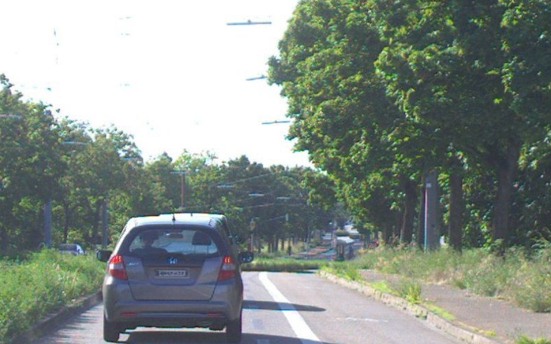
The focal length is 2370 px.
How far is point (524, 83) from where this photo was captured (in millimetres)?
42898

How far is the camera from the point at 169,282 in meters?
27.3

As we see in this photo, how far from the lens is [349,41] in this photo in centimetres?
5598

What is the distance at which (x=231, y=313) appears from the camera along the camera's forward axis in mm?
27377

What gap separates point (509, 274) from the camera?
4675 centimetres

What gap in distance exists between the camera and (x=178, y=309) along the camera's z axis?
2717 cm

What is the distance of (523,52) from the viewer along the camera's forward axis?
136 ft

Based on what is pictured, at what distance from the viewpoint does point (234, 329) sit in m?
27.6
